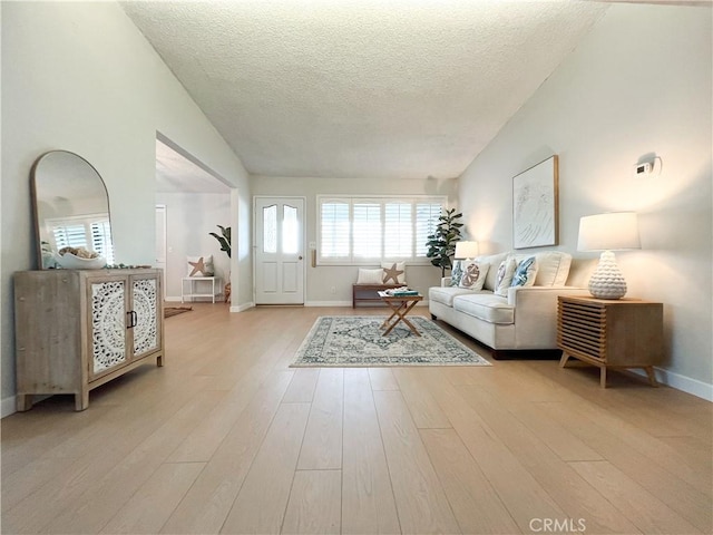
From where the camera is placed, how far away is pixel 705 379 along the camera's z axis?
5.90ft

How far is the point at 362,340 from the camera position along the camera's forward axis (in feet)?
10.2

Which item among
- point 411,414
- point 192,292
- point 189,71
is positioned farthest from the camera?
point 192,292

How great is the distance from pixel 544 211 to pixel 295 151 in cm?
352

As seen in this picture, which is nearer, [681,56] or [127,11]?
[681,56]

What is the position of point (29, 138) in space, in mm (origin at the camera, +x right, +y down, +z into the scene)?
(-1781, -701, 1681)

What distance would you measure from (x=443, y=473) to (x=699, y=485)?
0.87 meters

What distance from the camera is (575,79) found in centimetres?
283

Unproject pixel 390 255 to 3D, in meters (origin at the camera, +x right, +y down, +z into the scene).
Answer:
(0.66, -0.23, 5.96)

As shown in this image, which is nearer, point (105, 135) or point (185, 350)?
point (105, 135)

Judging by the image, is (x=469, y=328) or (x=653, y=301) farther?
(x=469, y=328)

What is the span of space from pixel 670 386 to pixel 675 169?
139cm

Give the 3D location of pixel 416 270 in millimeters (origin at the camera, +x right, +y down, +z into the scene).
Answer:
(1156, 54, 5984)

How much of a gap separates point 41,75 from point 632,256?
3990mm

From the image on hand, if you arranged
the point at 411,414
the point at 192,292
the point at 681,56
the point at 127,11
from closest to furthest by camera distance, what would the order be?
the point at 411,414, the point at 681,56, the point at 127,11, the point at 192,292

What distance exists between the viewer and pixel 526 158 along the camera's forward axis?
3.64 m

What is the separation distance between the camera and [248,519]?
36.0 inches

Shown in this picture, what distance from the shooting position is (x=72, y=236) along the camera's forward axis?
6.27ft

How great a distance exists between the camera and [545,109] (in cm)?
328

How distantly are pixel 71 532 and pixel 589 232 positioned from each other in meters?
2.98

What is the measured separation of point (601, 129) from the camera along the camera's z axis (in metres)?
2.57

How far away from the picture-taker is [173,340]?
315cm

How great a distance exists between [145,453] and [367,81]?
11.3 feet
